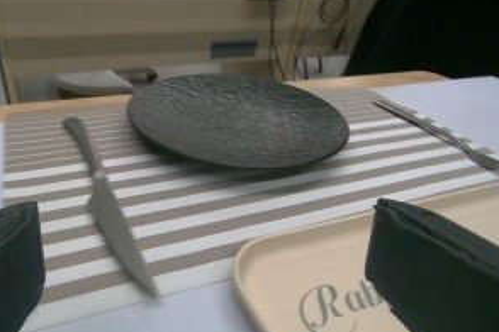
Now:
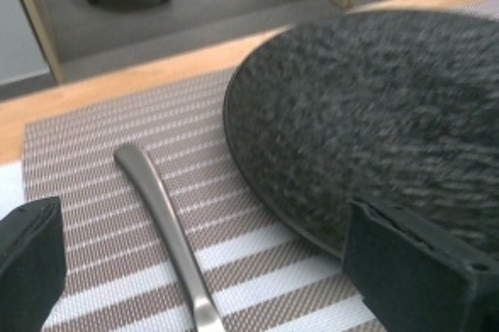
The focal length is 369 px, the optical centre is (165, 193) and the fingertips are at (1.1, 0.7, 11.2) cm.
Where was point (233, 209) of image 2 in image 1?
[129, 147]
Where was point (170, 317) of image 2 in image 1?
[79, 181]
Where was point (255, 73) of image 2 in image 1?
[147, 91]
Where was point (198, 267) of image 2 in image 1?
[102, 164]
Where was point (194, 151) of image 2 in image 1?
[112, 126]
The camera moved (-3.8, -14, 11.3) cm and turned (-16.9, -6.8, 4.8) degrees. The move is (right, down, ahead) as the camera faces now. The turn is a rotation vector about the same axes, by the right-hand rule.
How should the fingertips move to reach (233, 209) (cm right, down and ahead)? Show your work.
Same point in image 1: (129, 147)
Lens distortion: small
Without the rotation = (129, 147) rotated by (16.9, 6.8, -4.8) degrees = (163, 31)
Disparity in y = 31 − 209 = -178 px
Pixels from centre = 31 − 193 = -162 px
Depth = (focal length × move down − pixels from centre × move ahead) / disparity = (369 × (-14) − (-162) × 11.3) / (-178) = (-5166 − (-1830.6)) / (-178) = -3335.4 / (-178) = 18.7 cm
Right of the camera = (x − centre x) × depth / focal length = (233 − 165) × 18.7 / 369 = 3.4 cm
Down from the camera = (y − centre y) × depth / focal length = (209 − 193) × 18.7 / 369 = 0.8 cm
Offset = (right, down, depth) − fingertips = (3.4, 0.8, 18.7) − (1.1, 0.7, 11.2) = (2.3, 0.1, 7.5) cm
Would the fingertips close on that exact spot? no
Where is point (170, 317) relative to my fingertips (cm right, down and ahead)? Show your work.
Same point in image 1: (79, 181)
Lens distortion: small
Without the rotation = (79, 181) rotated by (16.9, 6.8, -4.8) degrees = (116, 75)
Disparity in y = 75 − 317 = -242 px
Pixels from centre = 75 − 193 = -118 px
Depth = (focal length × move down − pixels from centre × move ahead) / disparity = (369 × (-14) − (-118) × 11.3) / (-242) = (-5166 − (-1333.4)) / (-242) = -3832.6 / (-242) = 15.8 cm
Right of the camera = (x − centre x) × depth / focal length = (170 − 165) × 15.8 / 369 = 0.2 cm
Down from the camera = (y − centre y) × depth / focal length = (317 − 193) × 15.8 / 369 = 5.3 cm
Offset = (right, down, depth) − fingertips = (0.2, 5.3, 15.8) − (1.1, 0.7, 11.2) = (-0.9, 4.6, 4.6) cm
Would the fingertips close on that exact spot? no
